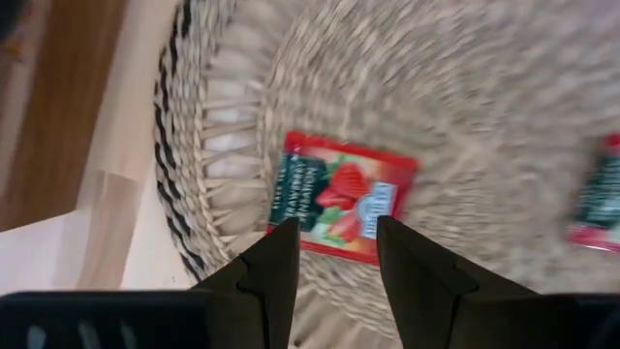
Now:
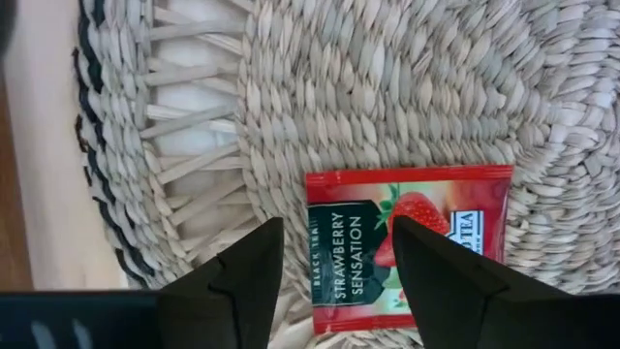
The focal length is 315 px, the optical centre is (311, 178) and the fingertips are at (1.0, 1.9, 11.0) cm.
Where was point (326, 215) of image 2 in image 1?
[293, 162]
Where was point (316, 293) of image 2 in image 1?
[273, 214]
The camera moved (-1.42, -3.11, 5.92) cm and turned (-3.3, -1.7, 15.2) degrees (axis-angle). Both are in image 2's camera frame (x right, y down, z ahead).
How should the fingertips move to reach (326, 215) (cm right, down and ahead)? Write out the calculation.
In image 1: (293, 162)
Lens distortion: small
Without the rotation = (293, 162) rotated by (3.3, 1.7, -15.2) degrees = (296, 148)
Parallax in y = 148 - 215 = -67 px
Pixels from centre = 148 - 178 = -30 px
Depth = (focal length * move down - pixels from centre * move ahead) / parallax = (315 * (-3.11) - (-30) * 5.92) / (-67) = (-979.65 - (-177.6)) / (-67) = -802.05 / (-67) = 12.0 cm
Right of the camera = (x - centre x) * depth / focal length = (326 - 311) * 12.0 / 315 = 0.6 cm
Down from the camera = (y - centre y) * depth / focal length = (215 - 178) * 12.0 / 315 = 1.4 cm
Offset = (right, down, depth) - fingertips = (0.6, 1.4, 12.0) - (1.0, 1.9, 11.0) = (-0.4, -0.5, 1.0) cm
Would closing now pinch that exact spot? maybe
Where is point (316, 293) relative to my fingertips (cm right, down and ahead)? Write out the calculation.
In image 1: (273, 214)
Lens distortion: small
Without the rotation = (273, 214) rotated by (3.3, 1.7, -15.2) degrees = (291, 203)
Parallax in y = 203 - 293 = -90 px
Pixels from centre = 203 - 178 = 25 px
Depth = (focal length * move down - pixels from centre * move ahead) / parallax = (315 * (-3.11) - 25 * 5.92) / (-90) = (-979.65 - 148) / (-90) = -1127.65 / (-90) = 12.5 cm
Right of the camera = (x - centre x) * depth / focal length = (316 - 311) * 12.5 / 315 = 0.2 cm
Down from the camera = (y - centre y) * depth / focal length = (293 - 178) * 12.5 / 315 = 4.6 cm
Offset = (right, down, depth) - fingertips = (0.2, 4.6, 12.5) - (1.0, 1.9, 11.0) = (-0.8, 2.7, 1.5) cm
Would closing now pinch that exact spot? no
